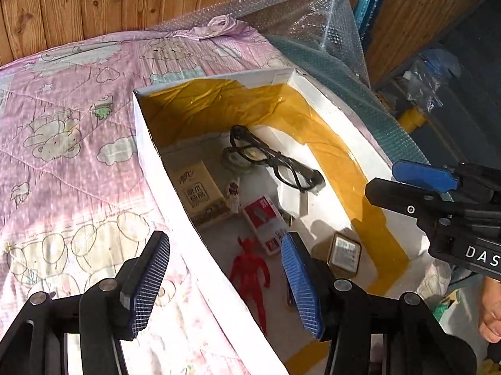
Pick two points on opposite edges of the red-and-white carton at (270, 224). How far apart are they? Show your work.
True size ~ 3.6 cm
Opposite edges: (255, 233), (282, 218)
Size in the image = sqrt((282 - 255)**2 + (233 - 218)**2) = 31 px
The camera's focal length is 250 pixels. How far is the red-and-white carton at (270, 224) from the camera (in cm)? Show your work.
Distance from the camera = focal length * true size / size in the image = 250 * 3.6 / 31 = 29.0 cm
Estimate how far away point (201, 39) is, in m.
0.550
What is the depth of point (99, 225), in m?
0.263
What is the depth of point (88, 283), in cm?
22.1
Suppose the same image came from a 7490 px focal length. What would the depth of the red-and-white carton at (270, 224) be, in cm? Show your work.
Distance from the camera = focal length * true size / size in the image = 7490 * 3.6 / 31 = 869.8 cm
